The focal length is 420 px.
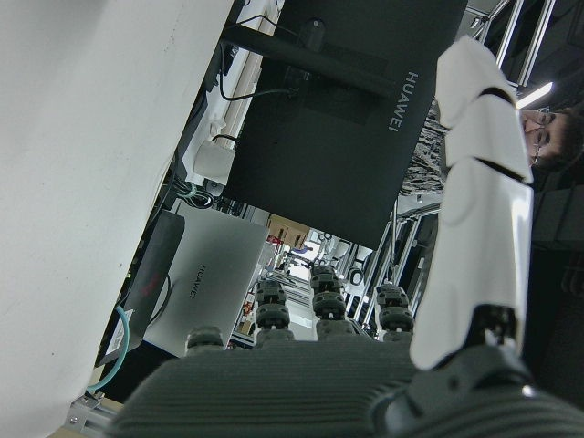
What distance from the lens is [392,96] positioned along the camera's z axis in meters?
0.748

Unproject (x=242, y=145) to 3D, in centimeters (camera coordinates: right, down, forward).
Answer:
(-9.8, -14.8, 81.5)

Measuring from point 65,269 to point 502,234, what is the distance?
40.7 centimetres

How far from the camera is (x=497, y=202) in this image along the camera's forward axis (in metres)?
0.086

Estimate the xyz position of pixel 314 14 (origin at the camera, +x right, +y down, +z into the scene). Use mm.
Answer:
(39, -381, 774)

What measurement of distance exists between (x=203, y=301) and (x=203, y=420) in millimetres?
836

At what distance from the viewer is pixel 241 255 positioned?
0.881 metres

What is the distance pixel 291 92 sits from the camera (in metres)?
0.773

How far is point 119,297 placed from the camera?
2.097 ft

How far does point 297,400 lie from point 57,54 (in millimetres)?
299

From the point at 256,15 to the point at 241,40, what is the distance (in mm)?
324

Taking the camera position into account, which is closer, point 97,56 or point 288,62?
point 97,56

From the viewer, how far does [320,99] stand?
77.1cm

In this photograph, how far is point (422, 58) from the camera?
2.432 ft

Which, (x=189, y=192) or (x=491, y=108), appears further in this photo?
(x=189, y=192)

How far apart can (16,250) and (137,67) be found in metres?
0.192

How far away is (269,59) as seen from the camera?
788 mm

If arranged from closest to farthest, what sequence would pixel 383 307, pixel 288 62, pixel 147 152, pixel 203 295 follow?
pixel 383 307, pixel 147 152, pixel 288 62, pixel 203 295

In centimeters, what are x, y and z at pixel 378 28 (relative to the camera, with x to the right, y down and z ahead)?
(15.1, -34.4, 75.0)

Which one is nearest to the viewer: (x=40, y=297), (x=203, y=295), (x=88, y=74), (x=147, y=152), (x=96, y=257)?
(x=88, y=74)

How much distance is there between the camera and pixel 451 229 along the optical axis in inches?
3.54

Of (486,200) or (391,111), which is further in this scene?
(391,111)
